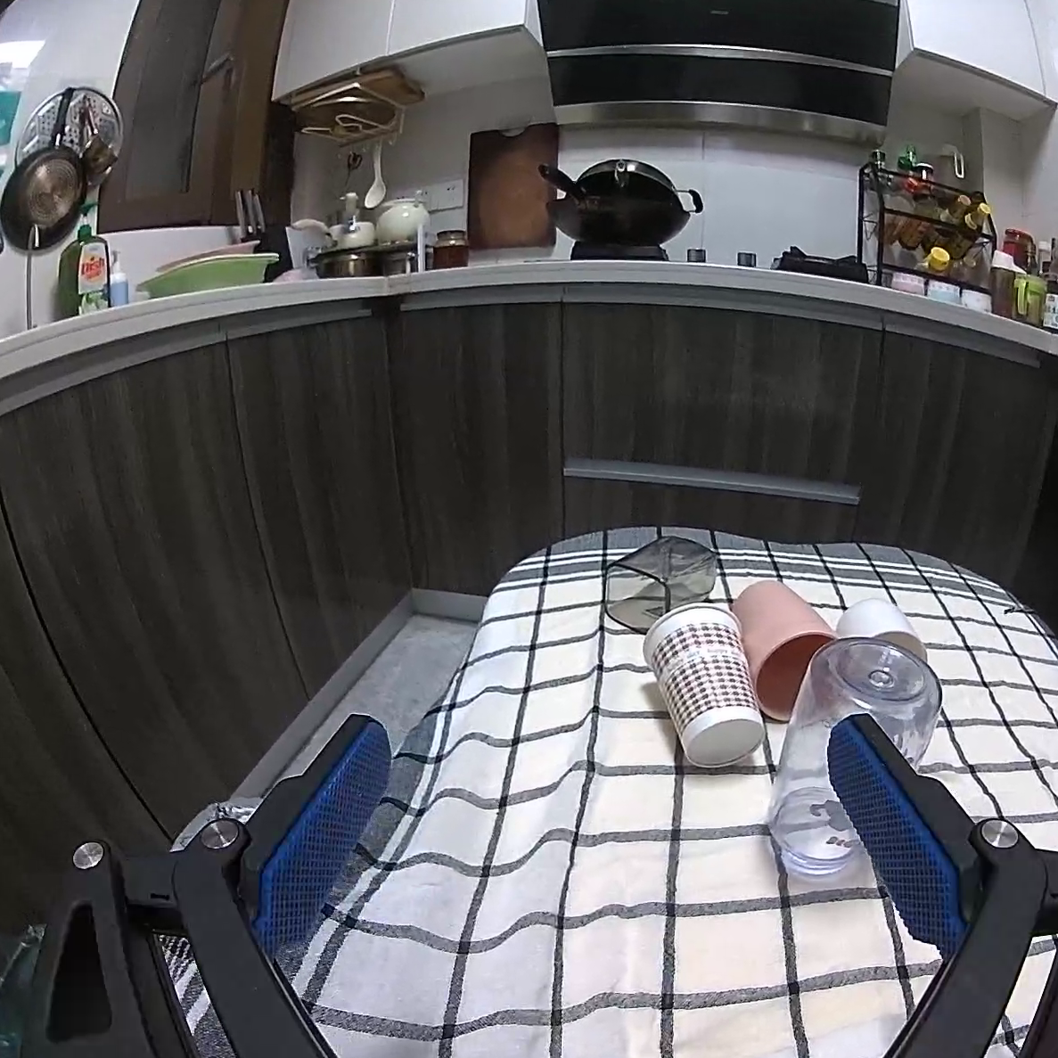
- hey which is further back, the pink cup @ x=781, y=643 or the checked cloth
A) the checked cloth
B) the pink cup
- B)
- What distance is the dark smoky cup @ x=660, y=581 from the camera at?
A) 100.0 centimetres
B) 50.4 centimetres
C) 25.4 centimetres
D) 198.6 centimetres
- B)
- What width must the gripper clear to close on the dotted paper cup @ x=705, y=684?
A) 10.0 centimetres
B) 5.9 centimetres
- B)
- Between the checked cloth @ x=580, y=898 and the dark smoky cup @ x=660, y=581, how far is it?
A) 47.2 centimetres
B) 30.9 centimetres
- B)
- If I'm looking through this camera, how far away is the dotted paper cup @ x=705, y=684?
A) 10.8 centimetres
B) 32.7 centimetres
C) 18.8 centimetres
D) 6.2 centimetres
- B)
